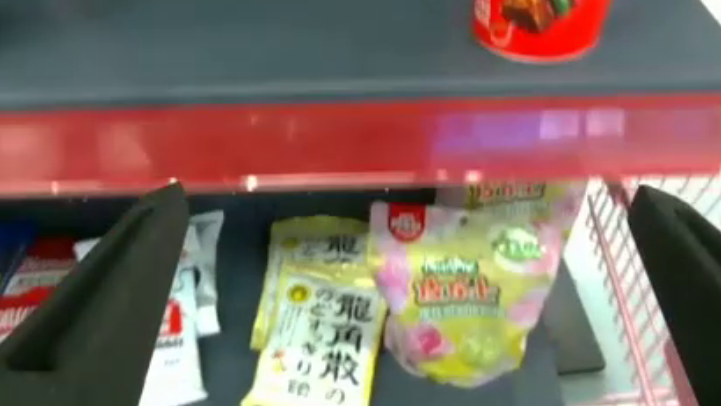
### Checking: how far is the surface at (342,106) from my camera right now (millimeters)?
277

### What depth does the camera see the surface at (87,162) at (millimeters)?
287

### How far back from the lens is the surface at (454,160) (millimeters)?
283

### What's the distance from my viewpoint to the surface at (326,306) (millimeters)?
652

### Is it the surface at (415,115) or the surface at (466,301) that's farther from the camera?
surface at (466,301)

